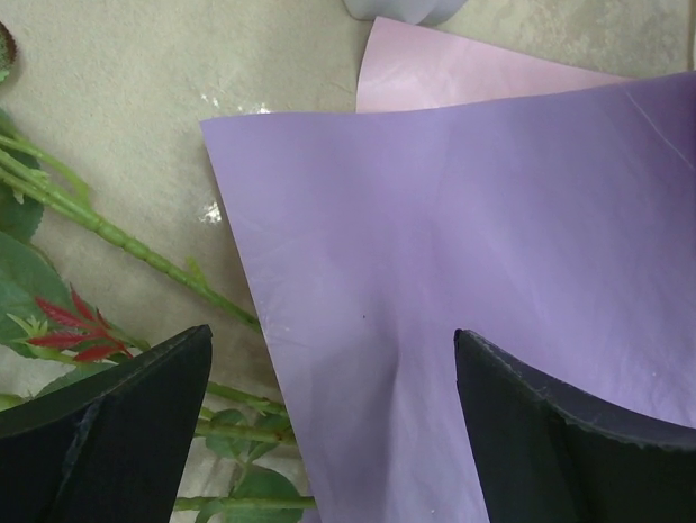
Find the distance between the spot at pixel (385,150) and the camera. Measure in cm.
21.1 centimetres from the camera.

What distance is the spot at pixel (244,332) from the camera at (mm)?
About 196 millimetres.

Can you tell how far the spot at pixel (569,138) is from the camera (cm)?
Roughly 24.5 centimetres.

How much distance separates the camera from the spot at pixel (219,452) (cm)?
Estimated at 18.6 centimetres.

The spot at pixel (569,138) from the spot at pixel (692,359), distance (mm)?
Around 173 millimetres.

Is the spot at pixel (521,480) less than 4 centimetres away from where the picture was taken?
no

